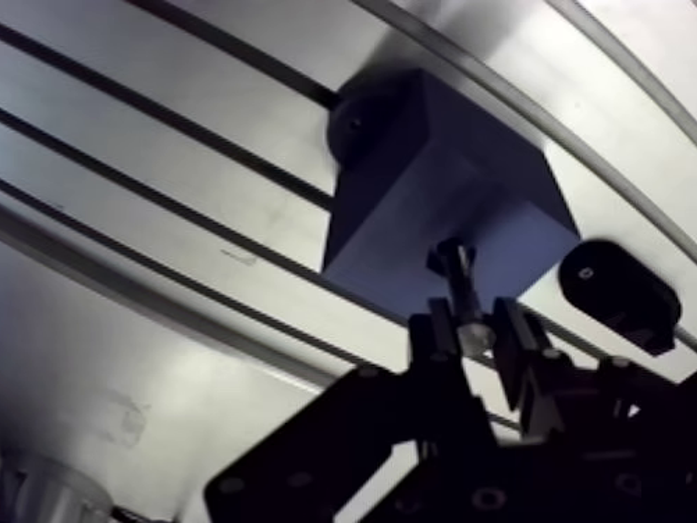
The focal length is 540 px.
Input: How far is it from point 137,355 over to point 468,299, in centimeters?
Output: roughly 26.7 cm
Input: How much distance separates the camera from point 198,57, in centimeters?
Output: roughly 22.7 cm
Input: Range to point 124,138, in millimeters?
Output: roughly 257 mm
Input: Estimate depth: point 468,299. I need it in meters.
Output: roughly 0.175 m
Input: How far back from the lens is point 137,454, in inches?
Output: roughly 18.0 in
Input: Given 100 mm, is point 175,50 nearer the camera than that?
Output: no
